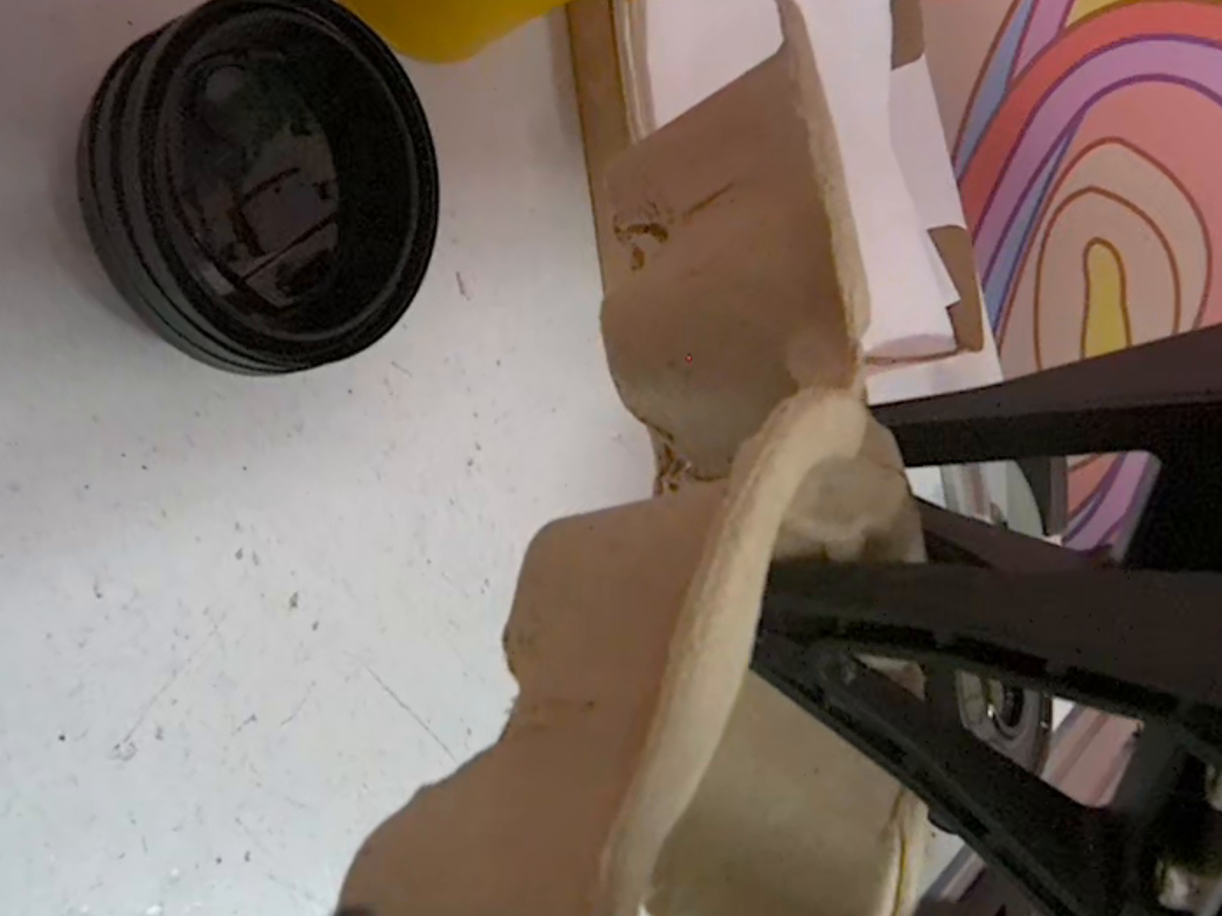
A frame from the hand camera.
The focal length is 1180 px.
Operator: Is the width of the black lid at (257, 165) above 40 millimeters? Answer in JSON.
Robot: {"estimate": true}
